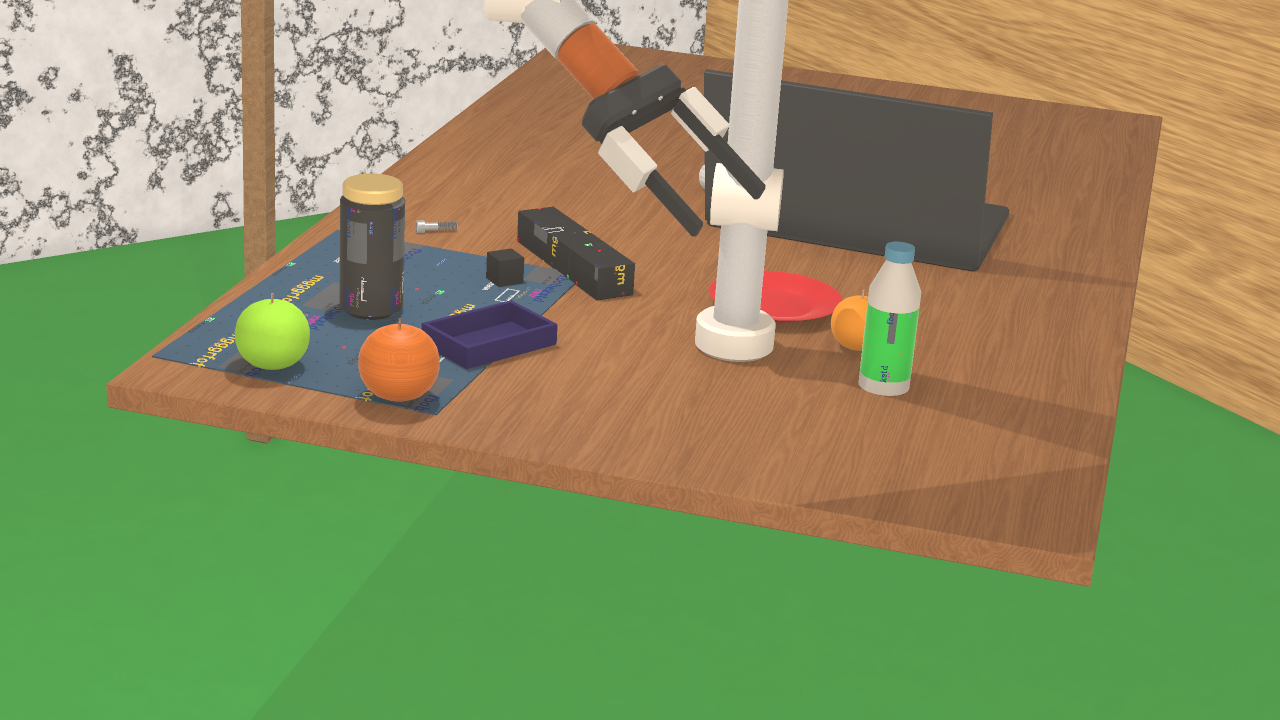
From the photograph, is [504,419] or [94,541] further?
[94,541]

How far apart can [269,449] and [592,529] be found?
2.218 feet

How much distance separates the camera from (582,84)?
1.909 metres

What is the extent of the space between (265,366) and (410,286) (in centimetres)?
29.7

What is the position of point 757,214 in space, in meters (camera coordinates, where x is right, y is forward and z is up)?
(0.122, 2.168, 0.152)

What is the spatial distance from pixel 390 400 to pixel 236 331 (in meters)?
0.181

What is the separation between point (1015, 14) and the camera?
15.642 feet

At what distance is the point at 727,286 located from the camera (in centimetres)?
221.3

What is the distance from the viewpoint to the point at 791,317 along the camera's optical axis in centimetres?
232.5

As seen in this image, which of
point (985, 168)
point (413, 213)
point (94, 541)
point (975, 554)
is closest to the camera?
point (975, 554)

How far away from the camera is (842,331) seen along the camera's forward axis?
2.252 m

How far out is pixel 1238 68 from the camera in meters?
4.280

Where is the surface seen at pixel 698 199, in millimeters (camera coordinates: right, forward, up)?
(76, 2711, 209)

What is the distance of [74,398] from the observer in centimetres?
415.6

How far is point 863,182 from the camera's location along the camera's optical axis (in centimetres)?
250.2

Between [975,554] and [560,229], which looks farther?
[560,229]

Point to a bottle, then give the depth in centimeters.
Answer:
[891, 324], 213.9 centimeters

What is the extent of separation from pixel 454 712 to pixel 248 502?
2.562 feet

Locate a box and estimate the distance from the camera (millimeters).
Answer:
[576, 253], 2389 millimeters
